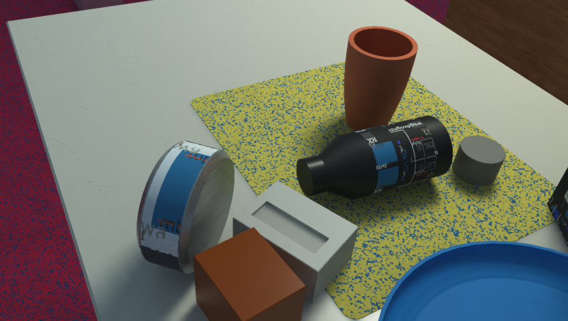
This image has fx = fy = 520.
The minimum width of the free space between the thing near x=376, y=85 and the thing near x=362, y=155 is 25 millimetres.
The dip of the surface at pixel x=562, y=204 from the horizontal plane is 90 deg.
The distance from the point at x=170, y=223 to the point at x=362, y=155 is 158 millimetres.
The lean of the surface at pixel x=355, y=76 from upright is 3 deg.
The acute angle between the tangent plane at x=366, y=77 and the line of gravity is 2 deg.
